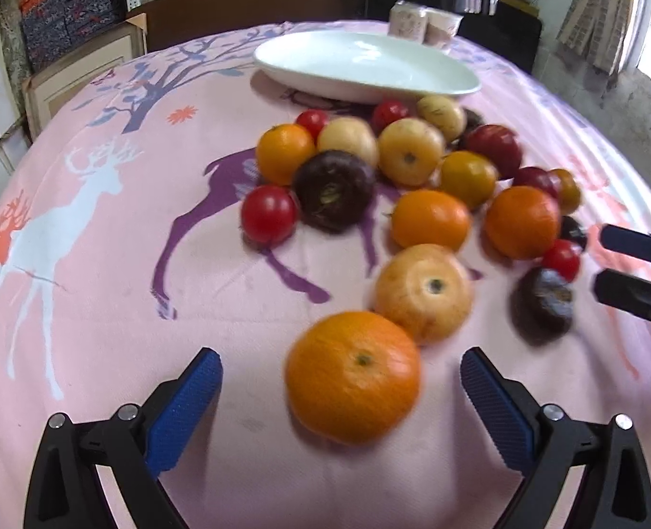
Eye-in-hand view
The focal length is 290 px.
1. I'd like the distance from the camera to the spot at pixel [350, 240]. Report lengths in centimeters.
15.6 centimeters
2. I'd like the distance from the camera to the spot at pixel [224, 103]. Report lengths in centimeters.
24.5 centimeters
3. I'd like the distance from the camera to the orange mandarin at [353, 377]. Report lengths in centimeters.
7.8 centimeters
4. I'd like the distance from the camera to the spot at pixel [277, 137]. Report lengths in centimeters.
15.4 centimeters
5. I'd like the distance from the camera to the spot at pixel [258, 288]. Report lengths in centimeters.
13.8 centimeters
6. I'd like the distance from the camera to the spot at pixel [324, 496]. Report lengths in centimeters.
8.6 centimeters
